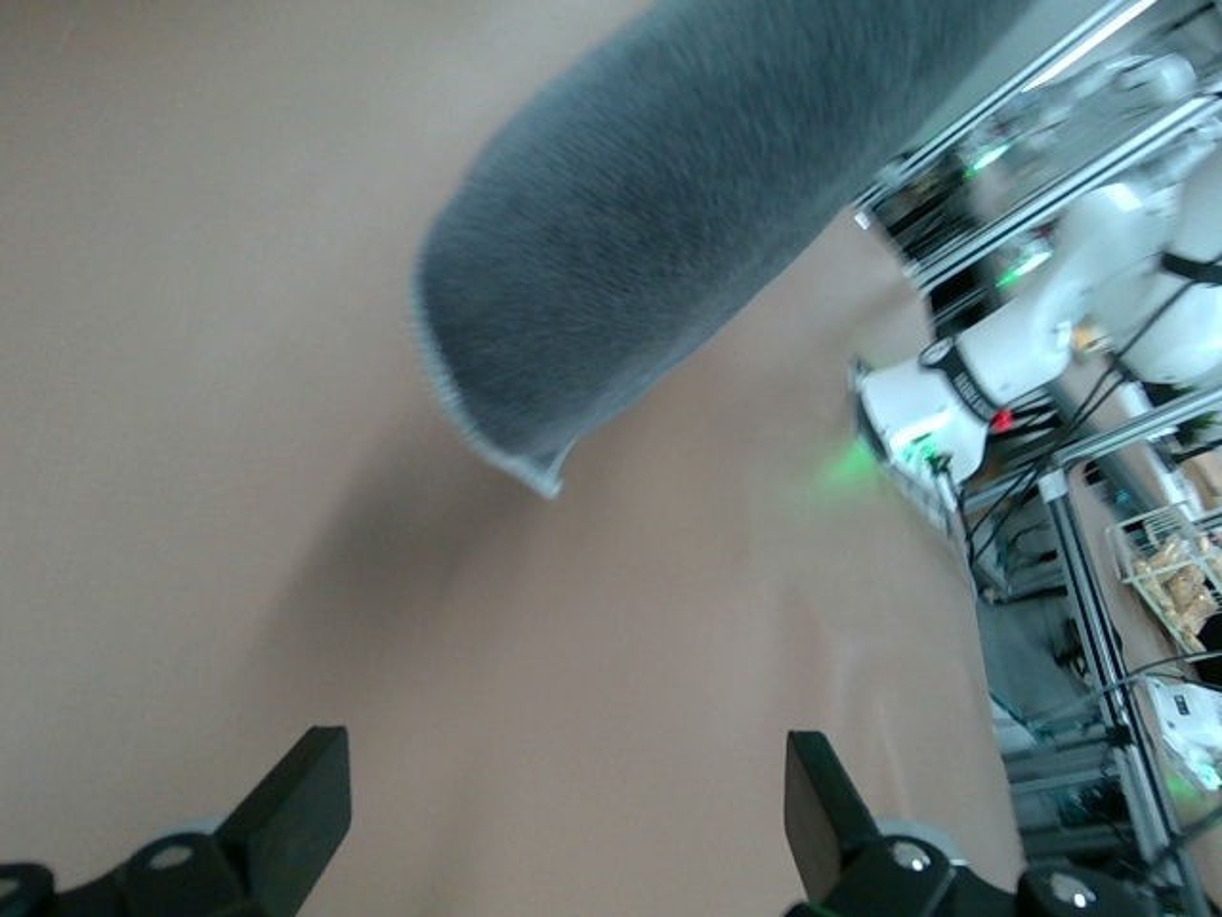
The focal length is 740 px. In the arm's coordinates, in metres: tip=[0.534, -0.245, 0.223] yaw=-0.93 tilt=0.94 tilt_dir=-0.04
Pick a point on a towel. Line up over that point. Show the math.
Towel: pixel (676, 167)
Going straight down, the gripper lands at: (240, 847)
Offset right in the picture ≈ 0.004 m
Offset up in the picture ≈ 0.167 m
Picture right, in the arm's axes = (cos(yaw), sin(yaw)) = (cos(-0.93), sin(-0.93)) = (0.598, -0.802)
Picture up, in the arm's axes = (-sin(yaw), cos(yaw)) = (0.802, 0.598)
Move = offset right × picture right + offset up × picture up = 0.004 × (0.598, -0.802) + 0.167 × (0.802, 0.598) = (0.136, 0.097) m
Goal = tip + move = (0.534, -0.245) + (0.136, 0.097) = (0.670, -0.148) m
Length of the move = √(0.136² + 0.097²) = 0.167 m
Lined up before the move (within 0.02 m)? 0.167 ≥ 0.02, so no
